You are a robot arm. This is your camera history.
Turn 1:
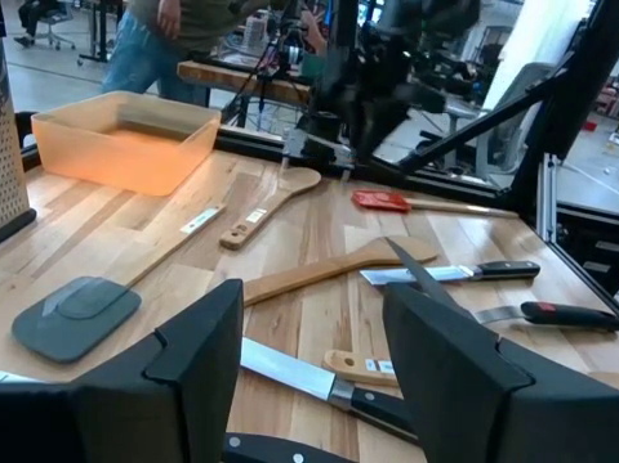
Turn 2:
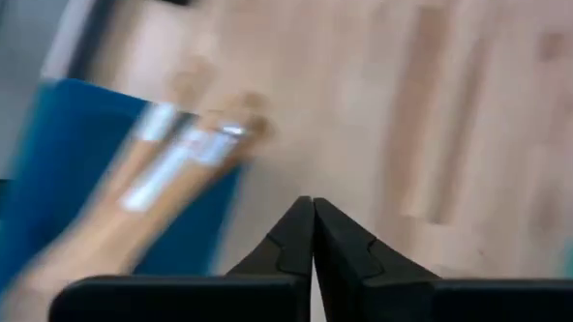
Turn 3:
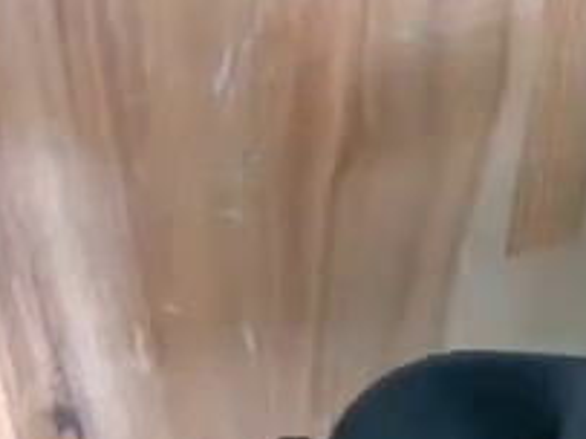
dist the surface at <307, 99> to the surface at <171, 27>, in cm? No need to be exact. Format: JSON {"value_cm": 2}
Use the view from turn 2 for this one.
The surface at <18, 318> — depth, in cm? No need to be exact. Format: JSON {"value_cm": 26}
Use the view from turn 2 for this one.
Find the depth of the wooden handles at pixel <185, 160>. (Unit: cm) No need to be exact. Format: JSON {"value_cm": 25}
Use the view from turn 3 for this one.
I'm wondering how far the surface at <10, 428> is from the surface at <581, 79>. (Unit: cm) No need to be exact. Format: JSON {"value_cm": 11}
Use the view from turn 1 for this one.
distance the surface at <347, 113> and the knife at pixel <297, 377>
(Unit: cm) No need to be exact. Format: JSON {"value_cm": 38}
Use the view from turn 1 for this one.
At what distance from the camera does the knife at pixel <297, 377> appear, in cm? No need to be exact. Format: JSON {"value_cm": 30}
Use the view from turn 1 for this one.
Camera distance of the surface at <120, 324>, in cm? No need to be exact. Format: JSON {"value_cm": 31}
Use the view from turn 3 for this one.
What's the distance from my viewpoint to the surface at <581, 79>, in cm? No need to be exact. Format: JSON {"value_cm": 15}
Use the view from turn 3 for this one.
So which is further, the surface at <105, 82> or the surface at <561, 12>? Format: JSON {"value": "surface at <561, 12>"}
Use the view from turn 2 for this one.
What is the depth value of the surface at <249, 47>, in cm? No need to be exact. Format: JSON {"value_cm": 34}
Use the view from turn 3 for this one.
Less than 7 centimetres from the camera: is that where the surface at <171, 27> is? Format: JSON {"value": false}
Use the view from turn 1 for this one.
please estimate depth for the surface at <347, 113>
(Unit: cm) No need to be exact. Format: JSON {"value_cm": 56}
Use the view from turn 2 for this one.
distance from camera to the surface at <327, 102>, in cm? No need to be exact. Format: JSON {"value_cm": 33}
